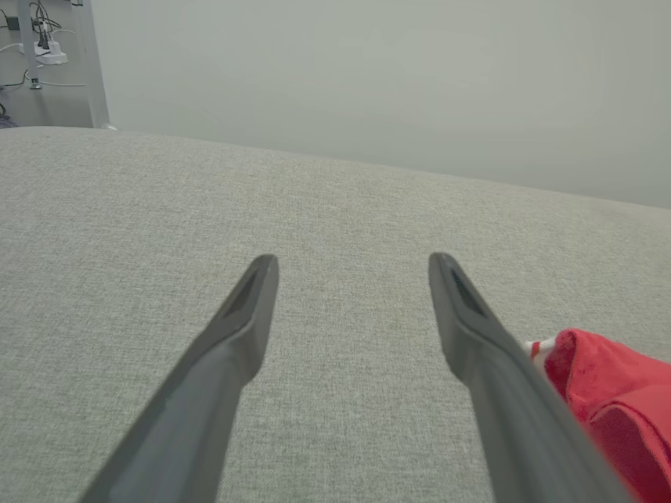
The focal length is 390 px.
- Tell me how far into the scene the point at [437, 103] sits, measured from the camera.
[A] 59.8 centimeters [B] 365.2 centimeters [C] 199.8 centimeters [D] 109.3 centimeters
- [A] 59.8 centimeters
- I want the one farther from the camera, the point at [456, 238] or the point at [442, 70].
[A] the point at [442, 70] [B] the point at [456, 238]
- [A] the point at [442, 70]
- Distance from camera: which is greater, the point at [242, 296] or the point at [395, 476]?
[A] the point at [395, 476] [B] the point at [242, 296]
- [A] the point at [395, 476]
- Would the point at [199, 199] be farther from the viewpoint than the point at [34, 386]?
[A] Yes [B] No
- [A] Yes
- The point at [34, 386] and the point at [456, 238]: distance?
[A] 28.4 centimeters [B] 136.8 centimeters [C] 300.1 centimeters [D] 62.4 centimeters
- [A] 28.4 centimeters
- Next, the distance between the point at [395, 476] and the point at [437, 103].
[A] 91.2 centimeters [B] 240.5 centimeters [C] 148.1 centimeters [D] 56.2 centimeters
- [D] 56.2 centimeters
